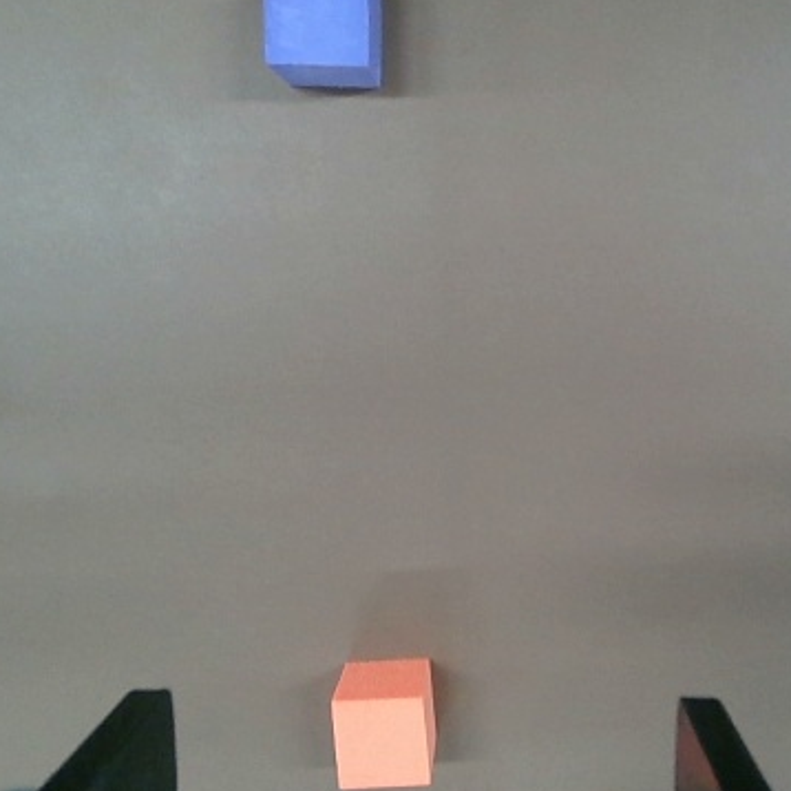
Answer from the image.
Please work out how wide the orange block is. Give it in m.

Approximately 0.065 meters.

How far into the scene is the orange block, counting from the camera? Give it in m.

Approximately 0.557 meters.

